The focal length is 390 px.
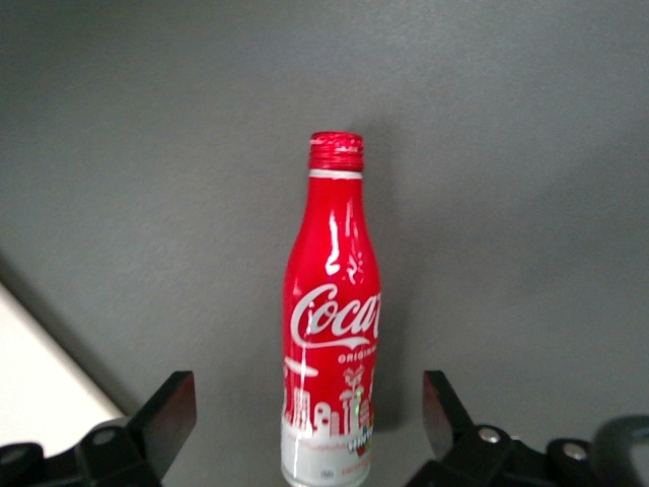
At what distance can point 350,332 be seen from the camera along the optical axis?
186 mm

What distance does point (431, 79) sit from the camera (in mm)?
212

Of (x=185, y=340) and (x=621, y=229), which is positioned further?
(x=185, y=340)

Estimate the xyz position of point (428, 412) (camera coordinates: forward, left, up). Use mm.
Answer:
(130, -33, -56)

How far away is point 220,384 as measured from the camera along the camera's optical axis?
0.250m

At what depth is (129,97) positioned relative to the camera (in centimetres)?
22.9

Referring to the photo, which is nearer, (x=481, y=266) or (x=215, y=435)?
(x=481, y=266)

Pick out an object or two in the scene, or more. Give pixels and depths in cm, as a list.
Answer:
- bottle (334, 305): 18.2 cm
- tray (30, 380): 25.9 cm

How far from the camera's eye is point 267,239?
0.766ft

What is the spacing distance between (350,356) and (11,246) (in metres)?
0.230

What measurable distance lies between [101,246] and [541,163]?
0.265m

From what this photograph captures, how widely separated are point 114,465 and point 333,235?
125mm

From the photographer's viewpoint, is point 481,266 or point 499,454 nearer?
point 499,454

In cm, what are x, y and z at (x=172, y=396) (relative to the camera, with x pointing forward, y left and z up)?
(12.1, 4.9, -4.7)

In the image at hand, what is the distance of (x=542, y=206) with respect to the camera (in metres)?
0.216

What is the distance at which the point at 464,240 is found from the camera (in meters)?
0.223

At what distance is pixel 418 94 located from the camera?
21.3 centimetres
